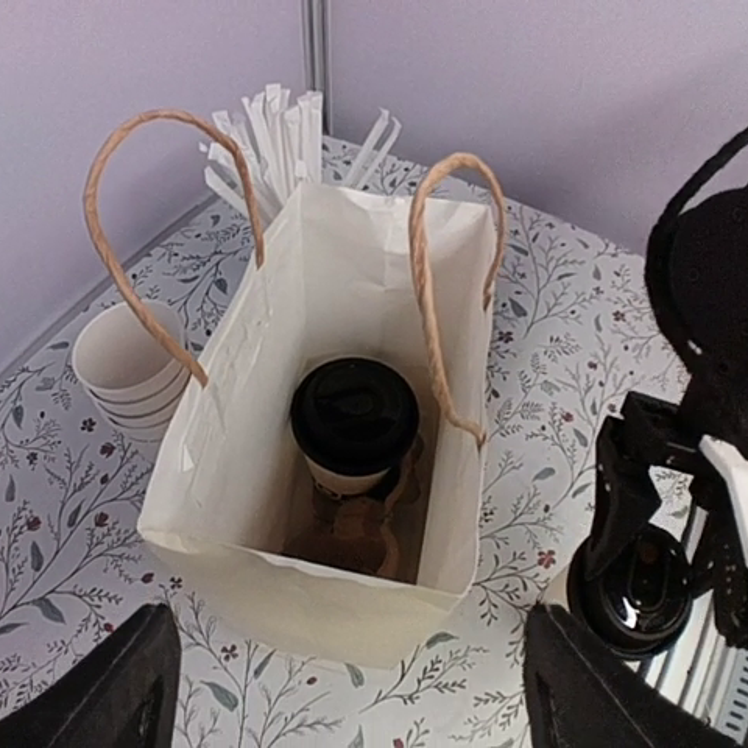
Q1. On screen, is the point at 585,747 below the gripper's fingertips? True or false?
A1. true

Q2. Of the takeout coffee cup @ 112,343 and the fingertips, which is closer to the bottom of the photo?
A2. the fingertips

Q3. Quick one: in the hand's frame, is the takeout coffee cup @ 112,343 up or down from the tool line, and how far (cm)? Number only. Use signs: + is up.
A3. -6.3

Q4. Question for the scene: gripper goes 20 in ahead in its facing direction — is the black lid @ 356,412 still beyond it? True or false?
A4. false

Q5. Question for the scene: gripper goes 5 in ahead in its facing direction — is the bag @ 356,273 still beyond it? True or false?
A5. true

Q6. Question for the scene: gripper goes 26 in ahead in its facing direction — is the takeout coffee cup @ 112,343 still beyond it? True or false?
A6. false

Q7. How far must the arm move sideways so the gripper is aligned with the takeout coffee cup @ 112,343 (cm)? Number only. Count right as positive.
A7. -18.6

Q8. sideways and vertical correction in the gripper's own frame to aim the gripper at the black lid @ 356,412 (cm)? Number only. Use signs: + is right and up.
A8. 0.3, -9.3

